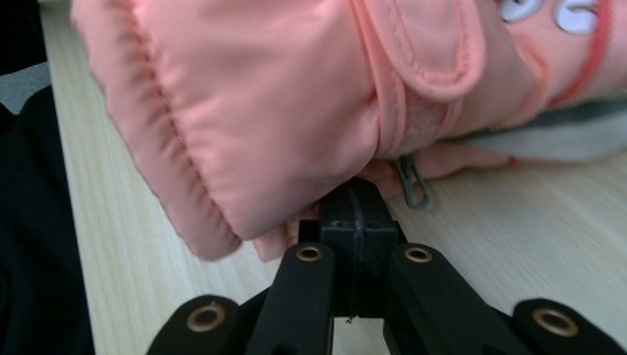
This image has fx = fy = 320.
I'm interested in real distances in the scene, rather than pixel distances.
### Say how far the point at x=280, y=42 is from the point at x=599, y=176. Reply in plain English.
I get 12.8 cm.

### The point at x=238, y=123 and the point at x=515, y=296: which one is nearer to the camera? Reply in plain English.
The closer one is the point at x=238, y=123.

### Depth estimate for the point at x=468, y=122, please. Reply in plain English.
10.6 cm from the camera.

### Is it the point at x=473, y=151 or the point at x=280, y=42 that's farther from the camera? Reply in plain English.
I think the point at x=473, y=151.

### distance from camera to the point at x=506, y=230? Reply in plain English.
Roughly 11.8 cm.

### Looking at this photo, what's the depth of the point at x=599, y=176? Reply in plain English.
That's 11.9 cm.

